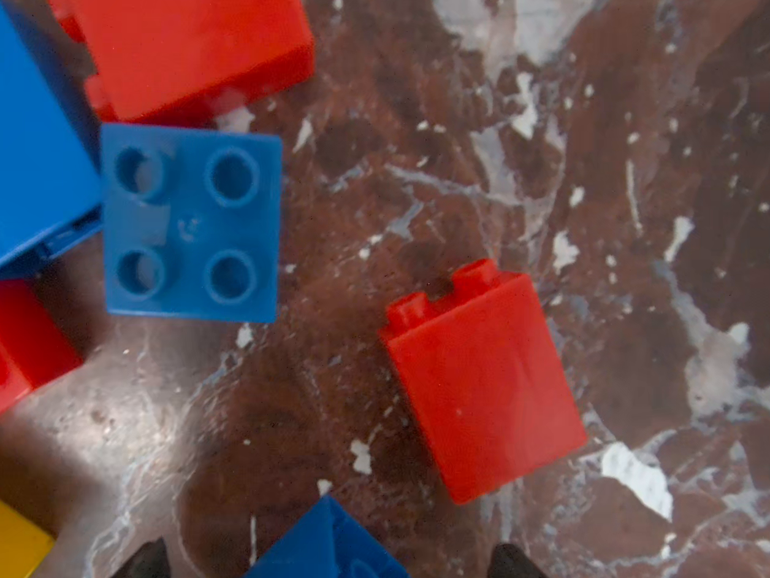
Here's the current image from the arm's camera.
- If you numbered the red lego @ (470,346) and the small blue lego @ (192,186) from right to left, which would get number 1: the red lego @ (470,346) or the small blue lego @ (192,186)?
- the red lego
- Poking the small blue lego @ (192,186) so it moves toward the image's vertical centre line: left or right side?
- left
- If you convert top-origin pixel y to y-up coordinates using y' = height - y, which has the smaller y', the small blue lego @ (192,186) or the red lego @ (470,346)?
- the red lego
